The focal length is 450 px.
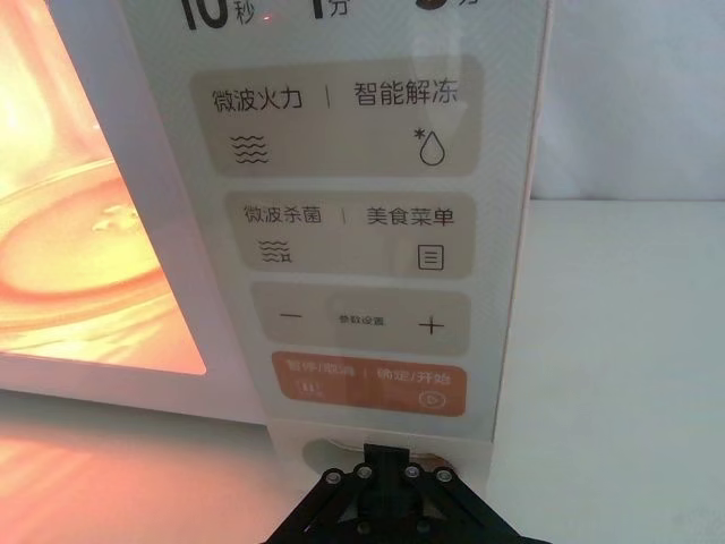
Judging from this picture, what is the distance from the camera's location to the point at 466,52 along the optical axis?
0.255ft

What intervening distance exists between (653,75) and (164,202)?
1.164ft

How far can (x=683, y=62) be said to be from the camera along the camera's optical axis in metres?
0.309

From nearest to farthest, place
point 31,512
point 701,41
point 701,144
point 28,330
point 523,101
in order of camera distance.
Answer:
point 523,101
point 31,512
point 28,330
point 701,41
point 701,144

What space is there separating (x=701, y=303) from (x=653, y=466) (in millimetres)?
131

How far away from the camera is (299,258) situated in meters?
0.112

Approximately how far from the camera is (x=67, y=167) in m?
0.412

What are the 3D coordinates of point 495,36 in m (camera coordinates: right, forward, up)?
(0.023, 0.075, 0.040)

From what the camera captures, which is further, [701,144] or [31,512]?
[701,144]

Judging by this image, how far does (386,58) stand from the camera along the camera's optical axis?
0.081m

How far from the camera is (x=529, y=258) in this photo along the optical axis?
32.8 centimetres

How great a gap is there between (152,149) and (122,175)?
1.3 cm

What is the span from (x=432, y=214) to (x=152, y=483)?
0.649 ft

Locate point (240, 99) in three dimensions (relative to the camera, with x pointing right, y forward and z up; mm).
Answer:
(-25, 90, 36)

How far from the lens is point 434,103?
8.4cm

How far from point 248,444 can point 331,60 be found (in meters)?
0.194

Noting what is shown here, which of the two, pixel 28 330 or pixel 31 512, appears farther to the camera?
pixel 28 330

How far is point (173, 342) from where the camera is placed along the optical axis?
0.709ft

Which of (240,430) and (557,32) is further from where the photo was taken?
(557,32)

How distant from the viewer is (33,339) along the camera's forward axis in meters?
0.234

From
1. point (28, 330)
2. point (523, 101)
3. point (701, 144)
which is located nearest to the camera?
point (523, 101)

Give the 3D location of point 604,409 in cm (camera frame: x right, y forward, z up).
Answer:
(12.3, 22.3, -6.8)

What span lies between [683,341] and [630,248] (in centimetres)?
9.3
